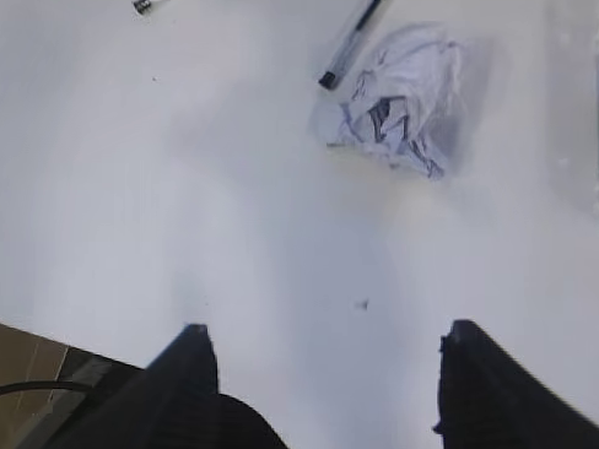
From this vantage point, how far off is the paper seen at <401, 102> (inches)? Depth: 12.0 inches.
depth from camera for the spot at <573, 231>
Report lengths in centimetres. The spot at <573, 231> sits about 33.2 centimetres away.
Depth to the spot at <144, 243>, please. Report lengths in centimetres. 37.1 centimetres.
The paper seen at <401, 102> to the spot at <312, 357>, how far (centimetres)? Roughly 15.3 centimetres in a straight line.
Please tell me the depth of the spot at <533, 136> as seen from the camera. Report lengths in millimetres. Estimated at 339 millimetres.
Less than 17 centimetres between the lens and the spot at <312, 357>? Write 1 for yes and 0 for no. 0
